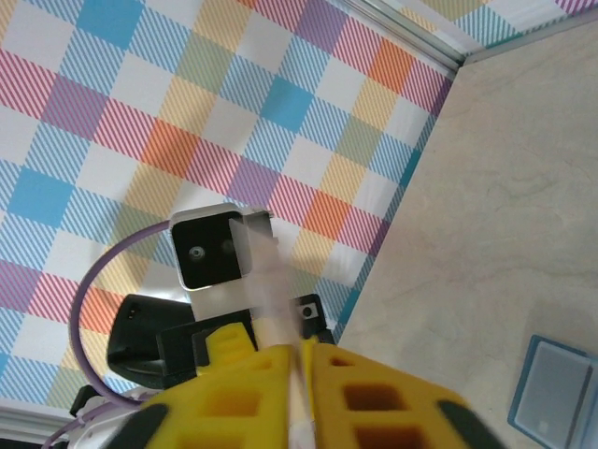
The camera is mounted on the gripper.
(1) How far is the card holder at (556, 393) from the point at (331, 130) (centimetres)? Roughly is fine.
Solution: Somewhere around 59 cm.
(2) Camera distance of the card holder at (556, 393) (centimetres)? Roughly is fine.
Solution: 37 cm or so.
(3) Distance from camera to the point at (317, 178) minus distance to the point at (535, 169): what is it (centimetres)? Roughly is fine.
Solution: The point at (317, 178) is farther by 29 cm.
